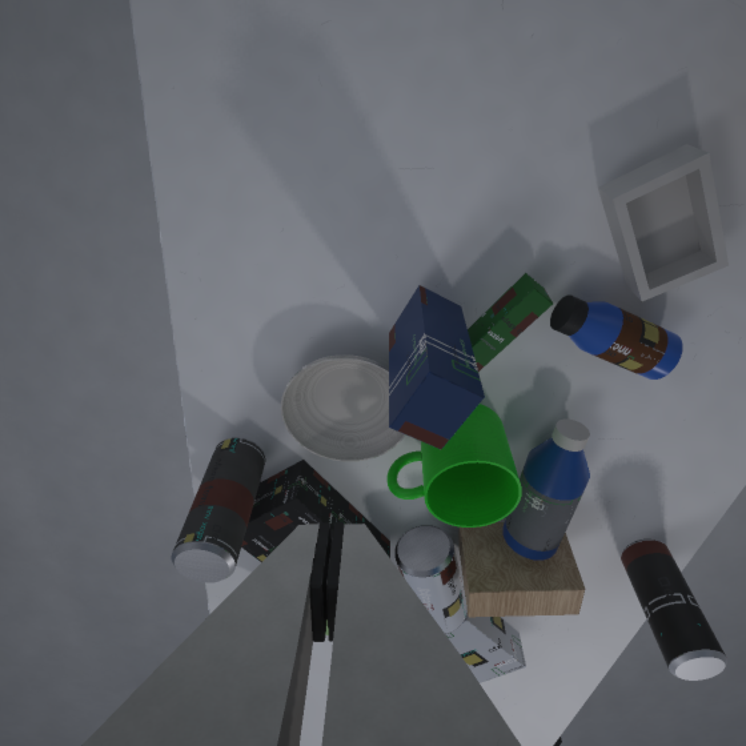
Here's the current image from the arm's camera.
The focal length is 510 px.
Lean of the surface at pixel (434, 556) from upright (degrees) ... 0
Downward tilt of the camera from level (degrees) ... 56
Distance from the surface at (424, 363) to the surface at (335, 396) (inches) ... 6.7
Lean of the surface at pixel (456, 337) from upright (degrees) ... 0
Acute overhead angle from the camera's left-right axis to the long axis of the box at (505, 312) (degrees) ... 52
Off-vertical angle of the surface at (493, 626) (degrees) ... 0
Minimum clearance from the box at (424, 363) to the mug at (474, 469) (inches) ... 2.4
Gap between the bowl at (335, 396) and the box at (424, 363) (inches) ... 0.7
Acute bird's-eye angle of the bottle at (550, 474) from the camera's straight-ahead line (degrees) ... 3
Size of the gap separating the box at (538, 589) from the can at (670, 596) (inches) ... 3.0
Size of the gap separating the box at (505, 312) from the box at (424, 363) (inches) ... 0.5
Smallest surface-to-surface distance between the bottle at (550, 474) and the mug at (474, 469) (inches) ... 0.8
